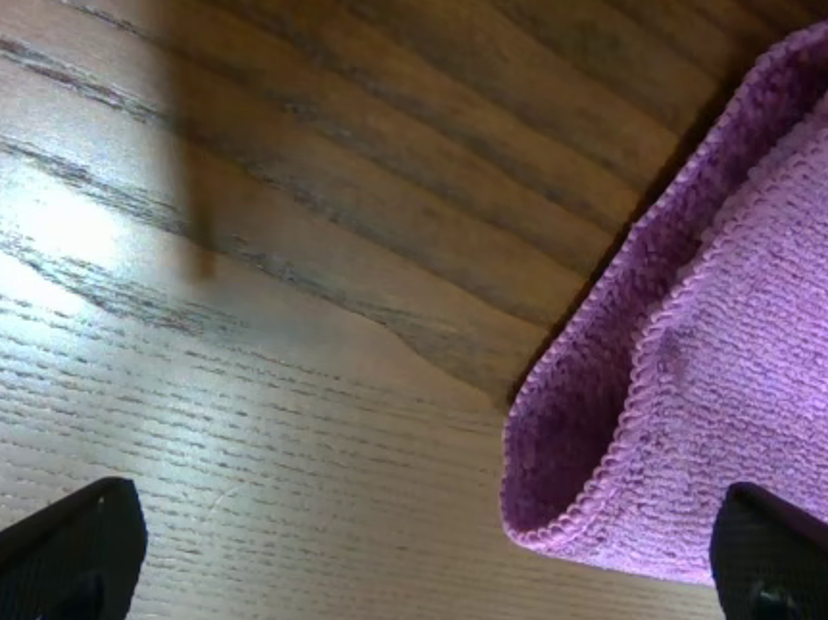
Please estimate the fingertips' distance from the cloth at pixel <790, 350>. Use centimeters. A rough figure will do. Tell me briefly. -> 9 cm.
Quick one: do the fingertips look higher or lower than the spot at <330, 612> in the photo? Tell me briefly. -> The fingertips are higher in the photo.
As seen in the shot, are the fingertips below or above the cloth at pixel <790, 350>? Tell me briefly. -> In the shot, the fingertips are below the cloth at pixel <790, 350>.
